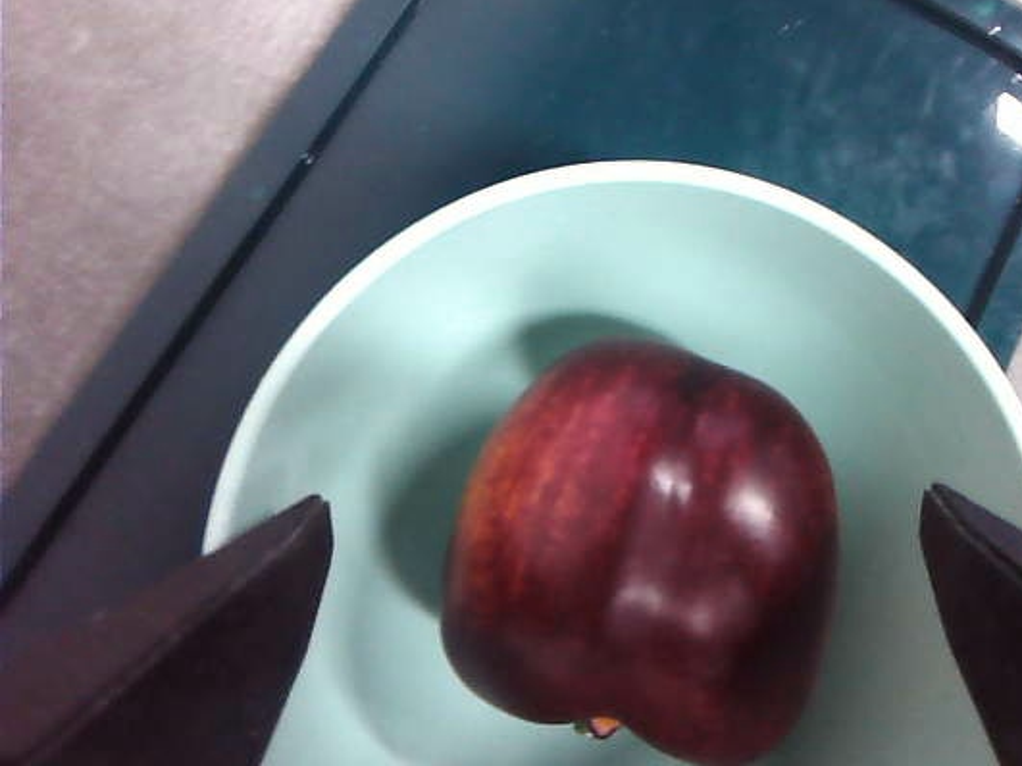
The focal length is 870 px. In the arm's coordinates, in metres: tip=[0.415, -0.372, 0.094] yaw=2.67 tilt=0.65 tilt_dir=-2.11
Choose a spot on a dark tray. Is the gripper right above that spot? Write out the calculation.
Dark tray: at (674, 18)
Going straight down, the gripper lands at: (634, 518)
Gap right in the picture: about 0.013 m
Gap up in the picture: about 0.118 m
Picture right, in the arm's axes = (cos(yaw), sin(yaw)) = (cos(2.67), sin(2.67)) = (-0.891, 0.454)
Picture up, in the arm's axes = (-sin(yaw), cos(yaw)) = (-0.454, -0.891)
Move = gap right * picture right + gap up * picture up = 0.013 * (-0.891, 0.454) + 0.118 * (-0.454, -0.891) = (-0.065, -0.099) m
Target = tip + move = (0.415, -0.372) + (-0.065, -0.099) = (0.350, -0.471) m
Length of the move = sqrt((-0.065)^2 + (-0.099)^2) = 0.118 m
Lined up (within 0.02 m)? 0.118 >= 0.02, so no
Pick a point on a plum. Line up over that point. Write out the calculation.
Plum: at (645, 555)
Going straight down, the gripper lands at: (634, 518)
Gap right in the picture: about 0.001 m
Gap up in the picture: about -0.005 m
Picture right, in the arm's axes = (cos(yaw), sin(yaw)) = (cos(2.67), sin(2.67)) = (-0.891, 0.454)
Picture up, in the arm's axes = (-sin(yaw), cos(yaw)) = (-0.454, -0.891)
Move = gap right * picture right + gap up * picture up = 0.001 * (-0.891, 0.454) + (-0.005) * (-0.454, -0.891) = (0.001, 0.005) m
Target = tip + move = (0.415, -0.372) + (0.001, 0.005) = (0.416, -0.367) m
Length of the move = sqrt(0.001^2 + 0.005^2) = 0.005 m
Lined up to begin with (within 0.02 m)? 0.005 < 0.02, so yes
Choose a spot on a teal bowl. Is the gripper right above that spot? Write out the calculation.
Teal bowl: at (578, 256)
Going straight down, the gripper lands at: (634, 518)
Gap right in the picture: about -0.009 m
Gap up in the picture: about 0.048 m
Picture right, in the arm's axes = (cos(yaw), sin(yaw)) = (cos(2.67), sin(2.67)) = (-0.891, 0.454)
Picture up, in the arm's axes = (-sin(yaw), cos(yaw)) = (-0.454, -0.891)
Move = gap right * picture right + gap up * picture up = -0.009 * (-0.891, 0.454) + 0.048 * (-0.454, -0.891) = (-0.014, -0.047) m
Target = tip + move = (0.415, -0.372) + (-0.014, -0.047) = (0.401, -0.419) m
Length of the move = sqrt((-0.014)^2 + (-0.047)^2) = 0.049 m
Lined up (within 0.02 m)? 0.049 >= 0.02, so no
